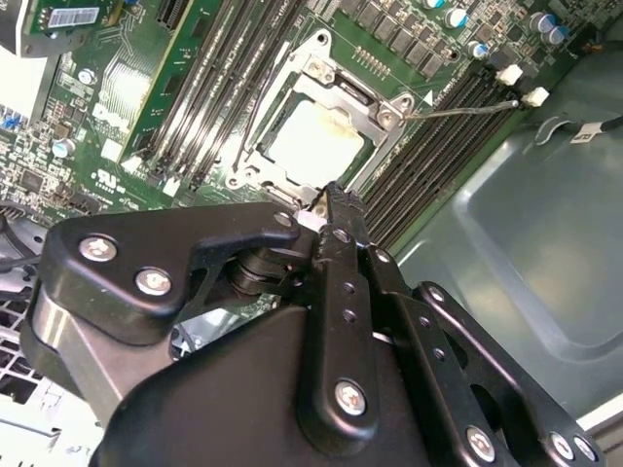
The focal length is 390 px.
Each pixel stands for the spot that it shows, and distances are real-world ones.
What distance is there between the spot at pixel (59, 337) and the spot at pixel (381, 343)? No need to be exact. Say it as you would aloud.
Sixty-six millimetres
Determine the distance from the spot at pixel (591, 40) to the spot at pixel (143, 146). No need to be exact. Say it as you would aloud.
Two hundred thirty-three millimetres
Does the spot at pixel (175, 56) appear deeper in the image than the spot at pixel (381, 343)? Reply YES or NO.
YES
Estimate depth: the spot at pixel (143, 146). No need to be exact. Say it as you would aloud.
Two hundred five millimetres
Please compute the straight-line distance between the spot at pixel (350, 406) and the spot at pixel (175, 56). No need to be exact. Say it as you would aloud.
One hundred sixty-nine millimetres
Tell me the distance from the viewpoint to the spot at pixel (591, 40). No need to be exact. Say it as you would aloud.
One hundred eighty-eight millimetres
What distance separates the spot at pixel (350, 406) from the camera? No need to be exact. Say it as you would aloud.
Sixty-one millimetres
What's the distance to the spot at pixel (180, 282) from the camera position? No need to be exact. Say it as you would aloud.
Seventy-two millimetres
